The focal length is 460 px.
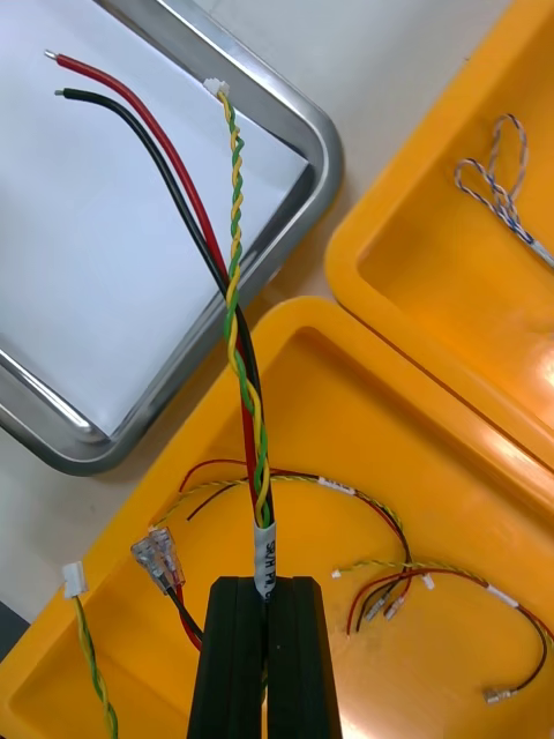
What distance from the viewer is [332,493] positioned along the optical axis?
295 millimetres

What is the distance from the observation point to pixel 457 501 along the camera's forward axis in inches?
11.43

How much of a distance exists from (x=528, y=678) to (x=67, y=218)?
0.43 metres

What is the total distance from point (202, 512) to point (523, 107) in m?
0.32

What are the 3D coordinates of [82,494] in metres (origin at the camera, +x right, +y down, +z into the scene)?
(-0.126, 0.086, 0.310)

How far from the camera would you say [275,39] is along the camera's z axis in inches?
10.61

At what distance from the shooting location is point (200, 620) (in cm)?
31.2

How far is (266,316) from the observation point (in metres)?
0.22

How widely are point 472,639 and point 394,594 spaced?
0.203 ft

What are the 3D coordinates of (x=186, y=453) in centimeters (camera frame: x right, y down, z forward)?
(-4.1, 4.3, 23.2)

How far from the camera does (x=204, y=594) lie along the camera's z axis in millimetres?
309

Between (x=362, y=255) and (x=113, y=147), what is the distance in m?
0.17

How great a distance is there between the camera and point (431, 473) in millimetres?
289

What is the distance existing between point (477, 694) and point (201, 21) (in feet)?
1.47

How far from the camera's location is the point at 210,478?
0.980 feet

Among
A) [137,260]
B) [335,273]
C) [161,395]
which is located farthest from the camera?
[137,260]

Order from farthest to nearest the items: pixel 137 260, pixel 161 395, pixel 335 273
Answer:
pixel 137 260 > pixel 161 395 > pixel 335 273

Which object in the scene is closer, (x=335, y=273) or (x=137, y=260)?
(x=335, y=273)

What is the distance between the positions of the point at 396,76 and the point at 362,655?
37.0cm

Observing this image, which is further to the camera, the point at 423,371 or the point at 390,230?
the point at 390,230

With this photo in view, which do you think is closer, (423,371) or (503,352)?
(423,371)

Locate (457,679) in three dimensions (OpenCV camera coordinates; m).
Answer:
(0.129, 0.210, 0.304)

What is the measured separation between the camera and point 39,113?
0.919 ft
